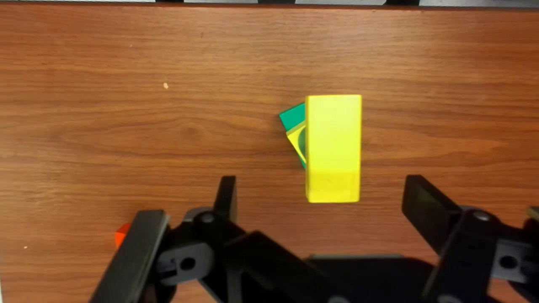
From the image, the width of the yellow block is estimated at 3.1 centimeters.
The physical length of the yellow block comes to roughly 6.2 centimeters.
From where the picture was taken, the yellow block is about 17.7 centimeters away.
